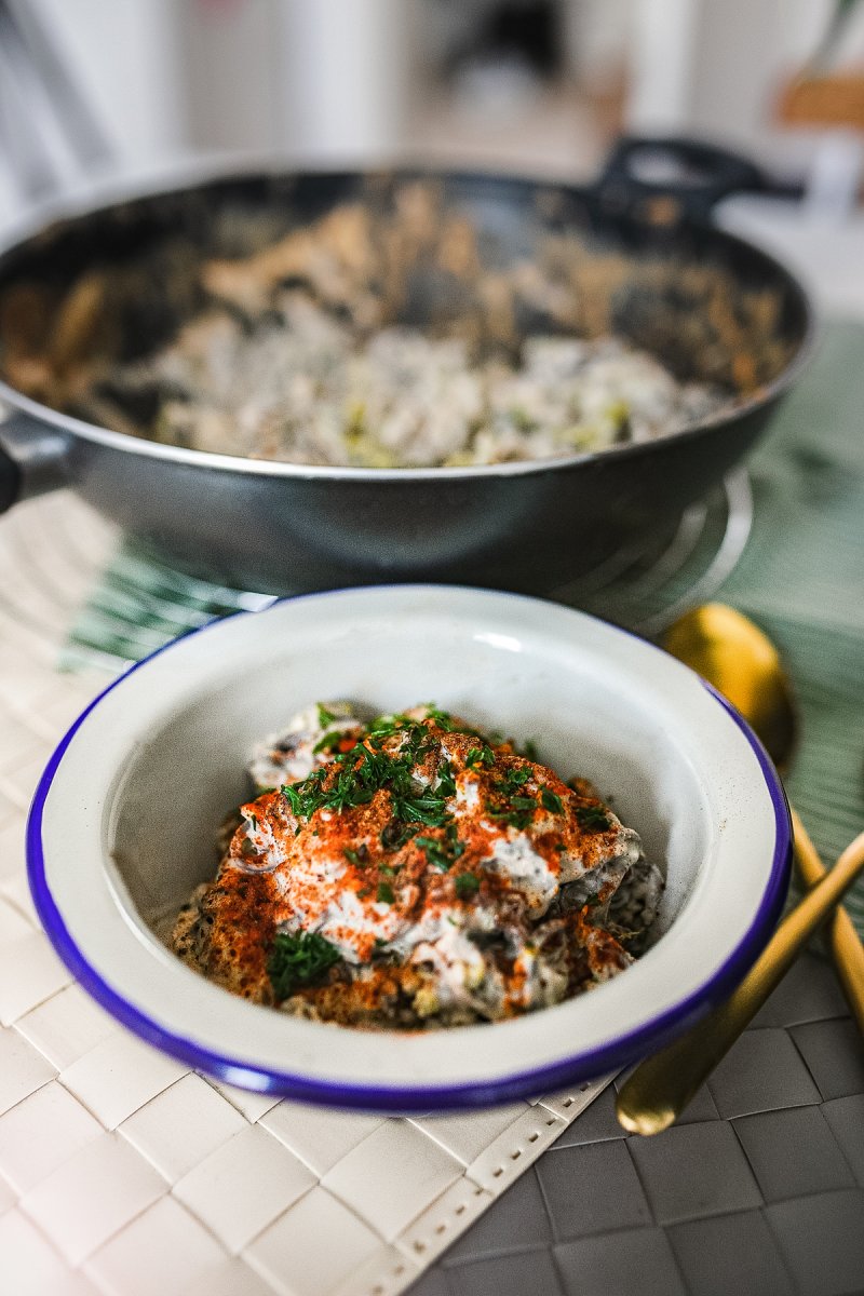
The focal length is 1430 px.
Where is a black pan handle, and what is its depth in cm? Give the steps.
Location: (674, 177)
Endpoints: (597, 181), (765, 176)
Apparent size = √((765 − 597)² + (181 − 176)²) = 168 px
Physical size ≈ 7.5 cm
Depth = focal length × physical size / apparent size = 1430 × 7.5 / 168 = 63.8 cm
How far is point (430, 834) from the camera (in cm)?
32.8
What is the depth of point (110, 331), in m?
0.659
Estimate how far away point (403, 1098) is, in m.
0.273
